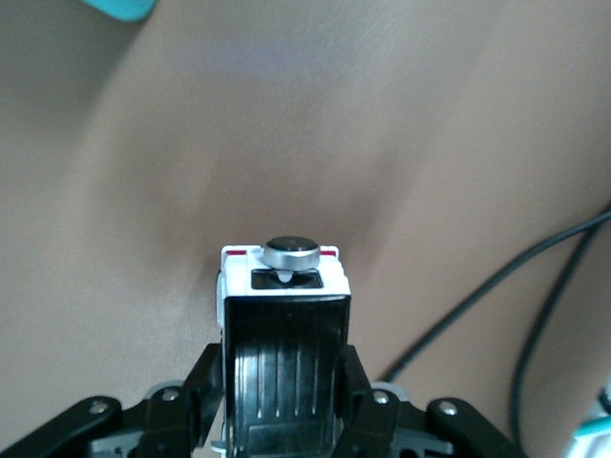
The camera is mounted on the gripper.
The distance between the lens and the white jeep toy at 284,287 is 127 millimetres.
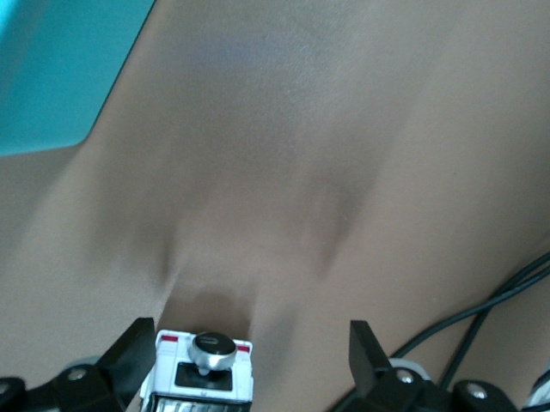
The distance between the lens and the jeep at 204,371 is 157 millimetres.
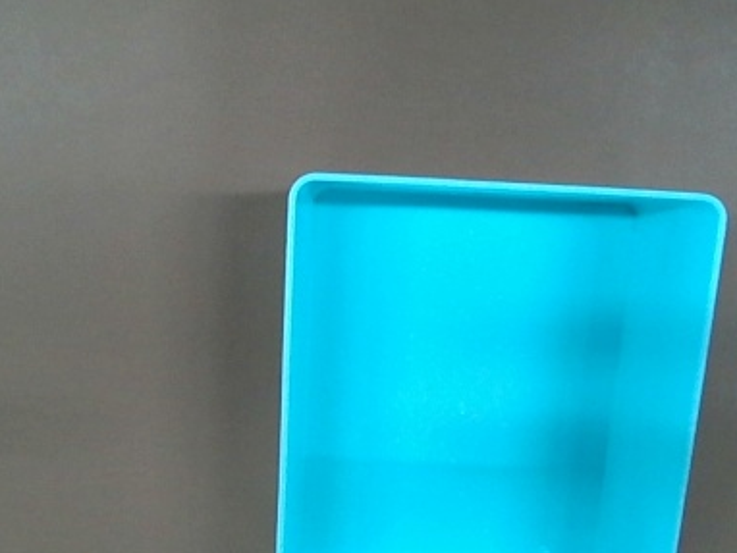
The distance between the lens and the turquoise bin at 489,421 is 520 millimetres.
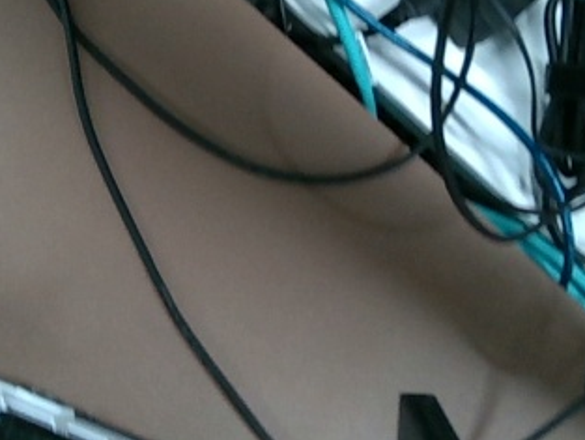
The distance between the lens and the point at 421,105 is 393 millimetres.
